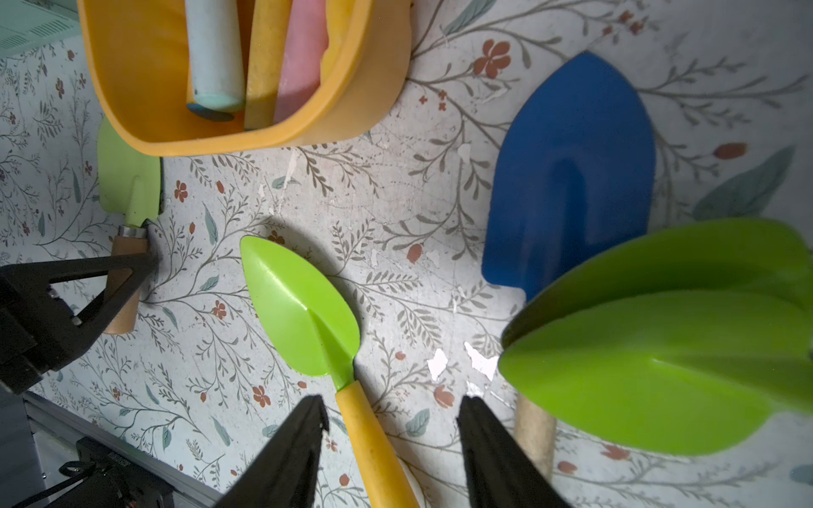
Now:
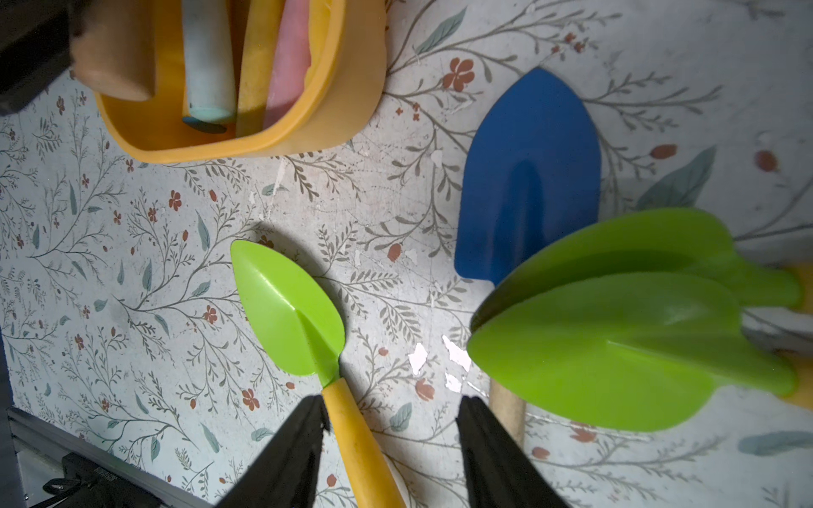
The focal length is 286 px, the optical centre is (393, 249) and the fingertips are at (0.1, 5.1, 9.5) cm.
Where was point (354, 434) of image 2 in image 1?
[368, 436]
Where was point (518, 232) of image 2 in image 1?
[555, 237]
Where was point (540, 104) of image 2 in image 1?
[586, 94]
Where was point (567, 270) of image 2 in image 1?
[615, 283]
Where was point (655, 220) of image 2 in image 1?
[718, 231]
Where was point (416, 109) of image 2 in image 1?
[442, 97]
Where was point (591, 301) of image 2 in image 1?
[641, 319]
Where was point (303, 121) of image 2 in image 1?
[322, 115]
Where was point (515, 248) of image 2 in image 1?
[551, 253]
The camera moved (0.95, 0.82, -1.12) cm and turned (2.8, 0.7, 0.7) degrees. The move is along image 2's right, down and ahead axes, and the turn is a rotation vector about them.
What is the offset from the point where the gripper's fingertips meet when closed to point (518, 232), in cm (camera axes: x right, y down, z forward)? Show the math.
In image 1: (555, 237)
Lens distortion: small
Corrected for the turn = (555, 237) rotated by (-2.8, -0.7, -0.7) degrees = (550, 249)
Shift in x = 550 - 518 = 32 px
Pixels from centre = 550 - 393 = 157 px
Depth = (focal length * move right - pixels from centre * move ahead) / shift = (286 * 0.95 - 157 * (-1.12)) / 32 = (271.7 - (-175.84)) / 32 = 447.54 / 32 = 14.0 cm
Right of the camera = (x - centre x) * depth / focal length = (518 - 393) * 14.0 / 286 = 6.1 cm
Down from the camera = (y - centre y) * depth / focal length = (232 - 249) * 14.0 / 286 = -0.8 cm
Offset = (right, down, depth) - fingertips = (6.1, -0.8, 14.0) - (0.1, 5.1, 9.5) = (6.0, -5.9, 4.5) cm
Would the fingertips close on that exact spot? no
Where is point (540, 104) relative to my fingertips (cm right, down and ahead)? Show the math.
In image 1: (586, 94)
Lens distortion: small
Corrected for the turn = (586, 94) rotated by (-2.8, -0.7, -0.7) degrees = (575, 111)
Shift in x = 575 - 540 = 35 px
Pixels from centre = 575 - 393 = 182 px
Depth = (focal length * move right - pixels from centre * move ahead) / shift = (286 * 0.95 - 182 * (-1.12)) / 35 = (271.7 - (-203.84)) / 35 = 475.54 / 35 = 13.6 cm
Right of the camera ~ 7.0 cm
Down from the camera ~ -6.4 cm
Offset = (right, down, depth) - fingertips = (7.0, -6.4, 13.6) - (0.1, 5.1, 9.5) = (6.9, -11.5, 4.1) cm
Would the fingertips close on that exact spot? no
